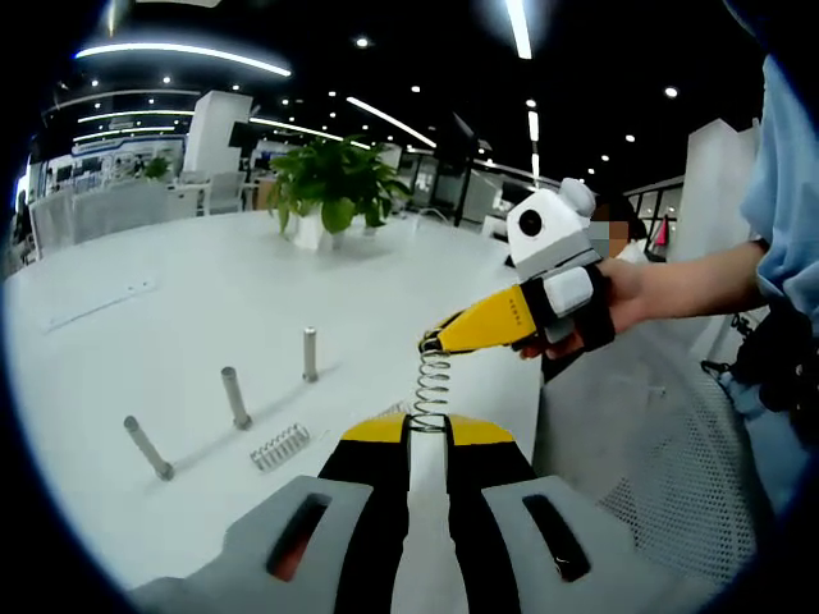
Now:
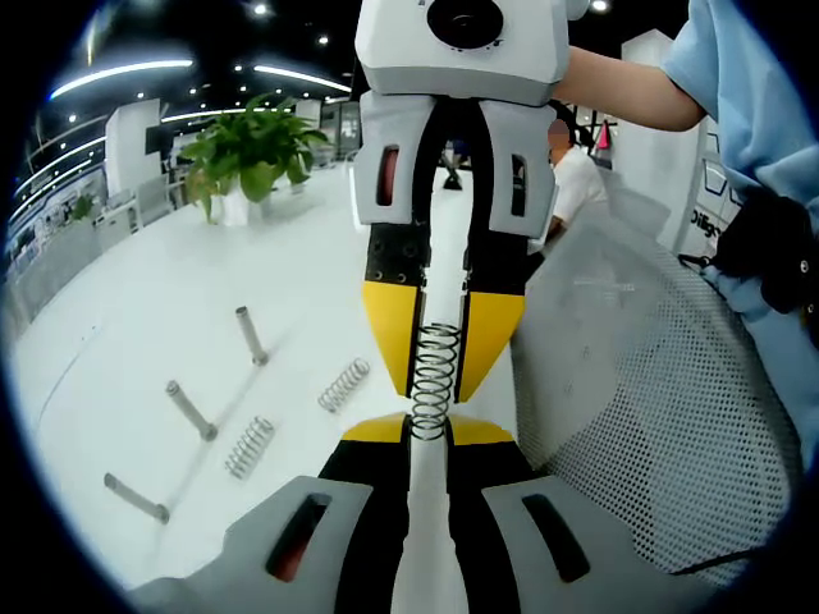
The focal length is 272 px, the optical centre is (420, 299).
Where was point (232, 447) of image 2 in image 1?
[264, 441]
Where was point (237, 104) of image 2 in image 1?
[324, 128]
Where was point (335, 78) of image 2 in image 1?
[422, 130]
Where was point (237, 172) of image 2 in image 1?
[321, 199]
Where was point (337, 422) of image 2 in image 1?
hidden
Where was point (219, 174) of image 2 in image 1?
[303, 196]
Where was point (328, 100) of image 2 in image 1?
[409, 148]
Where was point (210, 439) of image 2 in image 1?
[243, 428]
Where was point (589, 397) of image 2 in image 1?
[596, 479]
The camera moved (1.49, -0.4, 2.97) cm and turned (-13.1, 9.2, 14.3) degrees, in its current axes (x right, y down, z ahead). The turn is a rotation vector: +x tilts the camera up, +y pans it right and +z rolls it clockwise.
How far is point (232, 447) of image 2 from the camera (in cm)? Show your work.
Match in image 1: (264, 441)
Lens distortion: too large to triangulate
Depth ≈ 14.1 cm
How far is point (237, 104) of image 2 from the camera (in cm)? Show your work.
Match in image 1: (324, 128)
Lens distortion: too large to triangulate
Depth ≈ 349.9 cm
